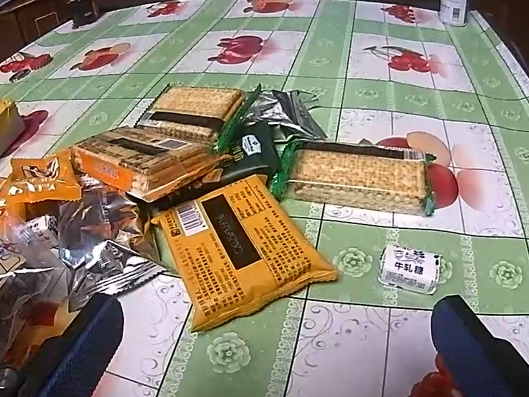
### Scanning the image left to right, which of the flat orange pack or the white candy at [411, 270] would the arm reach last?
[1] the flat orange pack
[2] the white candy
[2] the white candy

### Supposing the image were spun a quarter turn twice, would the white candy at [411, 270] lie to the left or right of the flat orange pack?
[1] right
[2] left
[2] left

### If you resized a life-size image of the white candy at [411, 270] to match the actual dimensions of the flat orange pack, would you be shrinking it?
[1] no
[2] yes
[1] no

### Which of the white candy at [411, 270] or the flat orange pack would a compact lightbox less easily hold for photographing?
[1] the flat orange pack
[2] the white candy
[1] the flat orange pack

